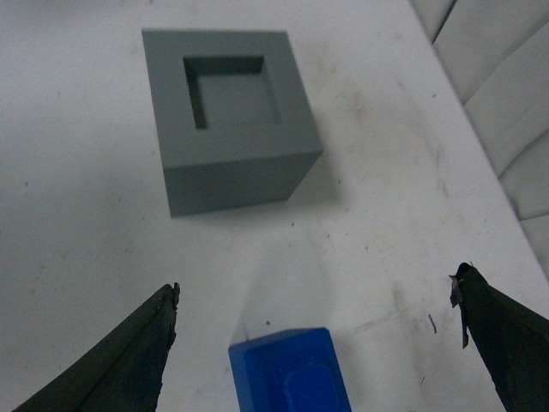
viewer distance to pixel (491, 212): 31.8 centimetres
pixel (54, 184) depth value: 23.2 centimetres
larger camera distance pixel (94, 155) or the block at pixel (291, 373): pixel (94, 155)
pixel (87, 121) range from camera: 25.4 centimetres
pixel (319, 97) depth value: 31.8 centimetres
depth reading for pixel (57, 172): 23.5 centimetres
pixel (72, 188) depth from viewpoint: 23.4 centimetres
